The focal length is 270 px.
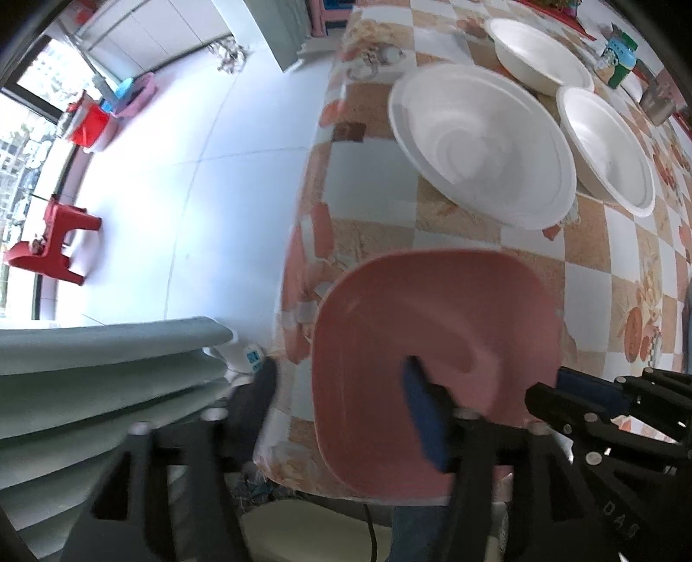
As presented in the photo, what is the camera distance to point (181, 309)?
2.735 feet

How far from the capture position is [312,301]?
169 mm

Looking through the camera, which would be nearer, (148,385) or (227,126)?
(148,385)

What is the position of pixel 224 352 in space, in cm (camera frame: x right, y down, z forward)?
(-37.2, 19.0, 78.8)

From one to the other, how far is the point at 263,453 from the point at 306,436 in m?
0.044

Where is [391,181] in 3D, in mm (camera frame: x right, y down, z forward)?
(35, -76, 168)

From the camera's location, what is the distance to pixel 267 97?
862 mm

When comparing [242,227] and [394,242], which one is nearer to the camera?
[394,242]

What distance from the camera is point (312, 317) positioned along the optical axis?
0.169 m

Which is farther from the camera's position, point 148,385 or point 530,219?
point 148,385

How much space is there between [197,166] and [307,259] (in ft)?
3.371

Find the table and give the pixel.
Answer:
(584,233)

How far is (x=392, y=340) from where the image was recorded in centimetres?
14.6

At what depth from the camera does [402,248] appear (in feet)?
0.536

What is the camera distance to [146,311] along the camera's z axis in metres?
0.868

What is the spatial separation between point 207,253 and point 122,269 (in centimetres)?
54.5

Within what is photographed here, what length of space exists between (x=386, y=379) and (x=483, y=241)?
11.0 centimetres

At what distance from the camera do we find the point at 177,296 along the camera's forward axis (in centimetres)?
84.0
